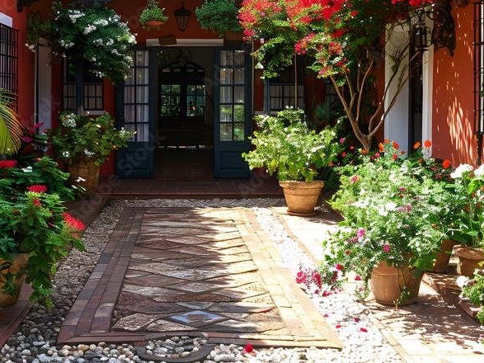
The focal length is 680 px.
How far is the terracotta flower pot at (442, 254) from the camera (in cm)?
510.9
